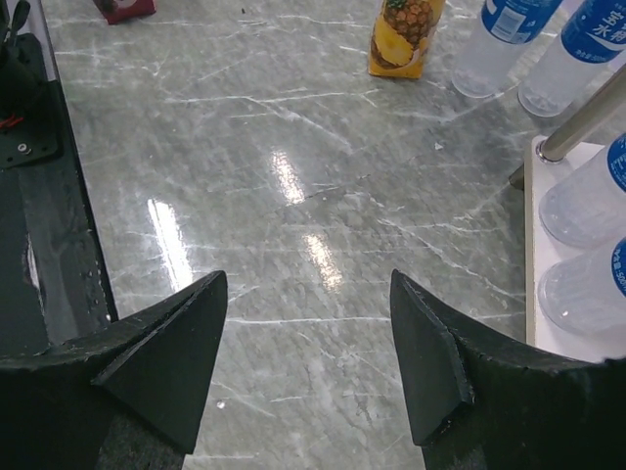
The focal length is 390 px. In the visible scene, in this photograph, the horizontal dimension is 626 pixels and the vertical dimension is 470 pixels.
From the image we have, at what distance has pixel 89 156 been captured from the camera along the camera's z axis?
1.528 feet

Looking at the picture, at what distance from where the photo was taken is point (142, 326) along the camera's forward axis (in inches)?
3.58

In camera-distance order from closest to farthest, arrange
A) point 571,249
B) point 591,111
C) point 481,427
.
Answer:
point 481,427 → point 591,111 → point 571,249

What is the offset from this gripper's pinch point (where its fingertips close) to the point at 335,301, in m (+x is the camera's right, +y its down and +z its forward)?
(0.022, 0.054, 0.264)

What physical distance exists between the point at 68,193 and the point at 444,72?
498mm

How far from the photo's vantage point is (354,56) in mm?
524

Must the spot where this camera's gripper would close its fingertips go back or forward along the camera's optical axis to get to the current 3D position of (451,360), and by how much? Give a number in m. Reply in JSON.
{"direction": "back", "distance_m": 0.073}

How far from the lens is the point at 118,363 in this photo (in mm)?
72

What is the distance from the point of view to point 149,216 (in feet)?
1.447

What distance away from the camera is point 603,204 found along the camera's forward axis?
12.11 inches

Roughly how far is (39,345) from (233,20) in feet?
1.550

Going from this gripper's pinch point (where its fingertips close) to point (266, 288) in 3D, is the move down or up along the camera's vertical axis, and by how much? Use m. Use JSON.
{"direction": "down", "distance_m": 0.041}

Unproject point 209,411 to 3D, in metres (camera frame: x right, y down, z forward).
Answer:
(-0.108, 0.175, 0.375)

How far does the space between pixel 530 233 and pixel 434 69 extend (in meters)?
0.268

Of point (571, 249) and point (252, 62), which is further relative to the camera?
point (252, 62)

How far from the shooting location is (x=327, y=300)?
1.356 ft

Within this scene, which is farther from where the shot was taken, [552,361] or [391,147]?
[391,147]

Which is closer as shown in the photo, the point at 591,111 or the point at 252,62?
the point at 591,111

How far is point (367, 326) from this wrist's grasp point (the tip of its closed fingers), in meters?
0.273

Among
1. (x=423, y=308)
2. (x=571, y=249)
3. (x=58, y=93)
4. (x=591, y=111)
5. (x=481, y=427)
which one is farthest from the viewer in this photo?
(x=58, y=93)

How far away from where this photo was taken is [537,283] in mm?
359

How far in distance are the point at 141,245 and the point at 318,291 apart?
20.5 cm

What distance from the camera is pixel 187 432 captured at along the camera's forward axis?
4.23 inches

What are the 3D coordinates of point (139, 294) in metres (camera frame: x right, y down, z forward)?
(-0.195, 0.066, 0.412)

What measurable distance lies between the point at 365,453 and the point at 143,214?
0.347m

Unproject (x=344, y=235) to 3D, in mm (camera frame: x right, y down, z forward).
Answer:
(28, 3, 438)

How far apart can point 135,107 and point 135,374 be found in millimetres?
495
